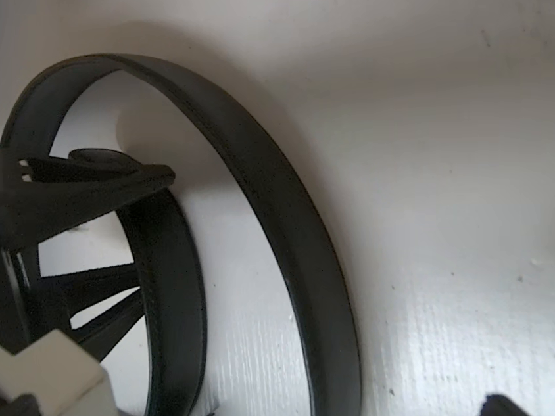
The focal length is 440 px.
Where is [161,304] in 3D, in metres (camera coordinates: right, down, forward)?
(-0.057, 0.043, 0.216)

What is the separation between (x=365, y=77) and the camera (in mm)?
158

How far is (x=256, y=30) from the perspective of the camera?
0.596ft

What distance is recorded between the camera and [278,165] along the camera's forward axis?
0.581 feet

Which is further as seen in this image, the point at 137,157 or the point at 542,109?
the point at 137,157

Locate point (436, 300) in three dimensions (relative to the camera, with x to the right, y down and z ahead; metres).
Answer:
(0.054, 0.029, 0.158)

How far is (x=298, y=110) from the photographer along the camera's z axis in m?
0.177

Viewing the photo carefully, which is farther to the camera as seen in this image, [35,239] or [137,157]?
[137,157]

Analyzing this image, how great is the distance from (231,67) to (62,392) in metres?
0.134

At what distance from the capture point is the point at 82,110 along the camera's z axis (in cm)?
26.7

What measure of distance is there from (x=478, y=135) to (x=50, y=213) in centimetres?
16.4

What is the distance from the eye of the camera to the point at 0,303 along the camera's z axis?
0.176m

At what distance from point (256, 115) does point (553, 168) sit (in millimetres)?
108

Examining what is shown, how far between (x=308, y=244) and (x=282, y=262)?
0.044 ft

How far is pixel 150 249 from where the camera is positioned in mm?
215

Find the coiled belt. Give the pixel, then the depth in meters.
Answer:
(329,310), 0.168 meters

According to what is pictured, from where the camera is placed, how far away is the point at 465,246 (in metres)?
0.150

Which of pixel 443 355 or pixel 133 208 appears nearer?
pixel 443 355
